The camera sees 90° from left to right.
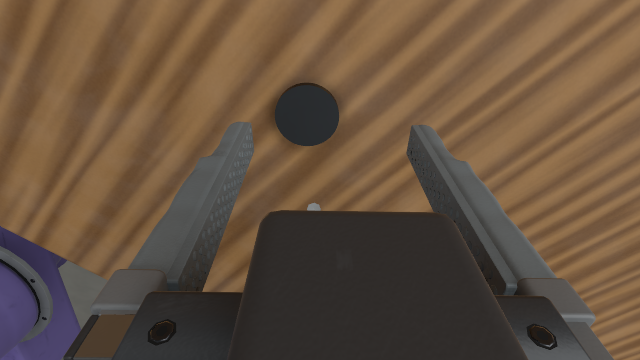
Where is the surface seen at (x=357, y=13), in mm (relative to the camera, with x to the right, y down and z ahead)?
(22, -99, 189)

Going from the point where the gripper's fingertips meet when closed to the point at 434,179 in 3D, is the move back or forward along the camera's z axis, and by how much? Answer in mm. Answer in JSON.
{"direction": "back", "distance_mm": 38}

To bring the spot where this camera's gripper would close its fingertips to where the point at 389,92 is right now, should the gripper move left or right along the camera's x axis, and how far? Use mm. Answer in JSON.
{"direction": "right", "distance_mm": 41}

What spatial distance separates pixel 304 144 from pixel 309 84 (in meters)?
0.043

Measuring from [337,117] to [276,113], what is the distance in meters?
0.042

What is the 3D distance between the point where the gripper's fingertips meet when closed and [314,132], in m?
0.059

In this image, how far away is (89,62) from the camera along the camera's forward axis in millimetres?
205

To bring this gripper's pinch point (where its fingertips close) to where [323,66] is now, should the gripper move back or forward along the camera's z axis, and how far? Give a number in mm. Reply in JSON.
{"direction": "forward", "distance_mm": 39}

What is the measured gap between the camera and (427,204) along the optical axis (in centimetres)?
26.7

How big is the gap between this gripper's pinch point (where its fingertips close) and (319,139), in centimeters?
6.1

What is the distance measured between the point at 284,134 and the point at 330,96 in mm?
42

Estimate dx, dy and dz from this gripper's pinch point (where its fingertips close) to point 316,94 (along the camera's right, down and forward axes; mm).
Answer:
(-8, -34, 43)

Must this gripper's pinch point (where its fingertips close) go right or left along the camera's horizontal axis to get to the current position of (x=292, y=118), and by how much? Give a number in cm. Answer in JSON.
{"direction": "left", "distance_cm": 2.5}

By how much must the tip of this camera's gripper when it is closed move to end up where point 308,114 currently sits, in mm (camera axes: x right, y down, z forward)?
(-14, -23, 50)

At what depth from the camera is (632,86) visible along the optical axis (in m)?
0.212

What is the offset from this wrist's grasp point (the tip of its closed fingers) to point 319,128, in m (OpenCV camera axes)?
(-0.006, -0.014, 0.056)

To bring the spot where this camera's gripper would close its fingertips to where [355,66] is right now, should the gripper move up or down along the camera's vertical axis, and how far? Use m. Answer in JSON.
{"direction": "up", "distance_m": 0.051}

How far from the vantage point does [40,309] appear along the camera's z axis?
402 mm

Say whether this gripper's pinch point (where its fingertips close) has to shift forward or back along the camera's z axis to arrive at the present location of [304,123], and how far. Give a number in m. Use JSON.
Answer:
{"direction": "forward", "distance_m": 0.054}

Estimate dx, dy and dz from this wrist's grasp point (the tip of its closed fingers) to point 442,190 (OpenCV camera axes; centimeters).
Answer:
(4.1, 2.6, -4.6)
